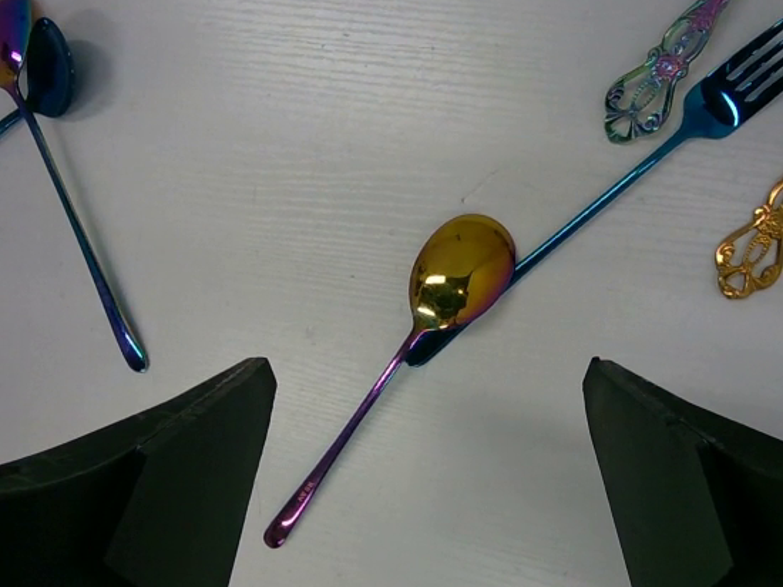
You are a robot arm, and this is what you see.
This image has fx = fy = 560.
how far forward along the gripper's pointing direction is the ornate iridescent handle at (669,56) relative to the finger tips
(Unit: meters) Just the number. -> 0.131
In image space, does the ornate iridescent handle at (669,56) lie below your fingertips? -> no
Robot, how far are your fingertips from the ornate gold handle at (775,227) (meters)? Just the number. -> 0.164
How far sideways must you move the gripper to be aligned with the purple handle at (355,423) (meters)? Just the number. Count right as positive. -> -0.034
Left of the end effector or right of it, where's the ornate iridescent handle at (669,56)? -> right
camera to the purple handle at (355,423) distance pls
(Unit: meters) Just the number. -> 0.271
